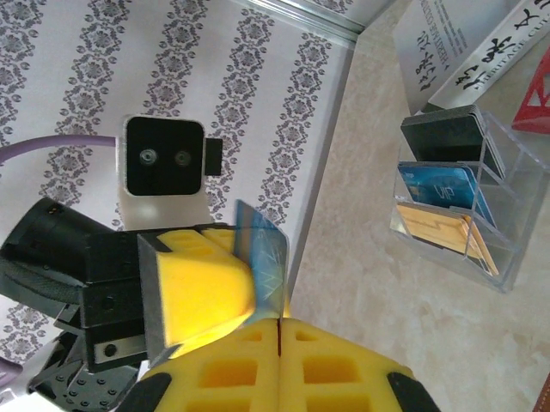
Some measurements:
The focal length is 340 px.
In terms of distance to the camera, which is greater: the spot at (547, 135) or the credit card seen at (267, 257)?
The spot at (547, 135).
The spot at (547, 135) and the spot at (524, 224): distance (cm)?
6.7 cm.
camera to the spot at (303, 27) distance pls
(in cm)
70.4 cm.
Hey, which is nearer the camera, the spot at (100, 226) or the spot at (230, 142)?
The spot at (100, 226).
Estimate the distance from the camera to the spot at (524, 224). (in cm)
24.3 cm.
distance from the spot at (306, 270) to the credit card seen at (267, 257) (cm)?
53.5 cm.
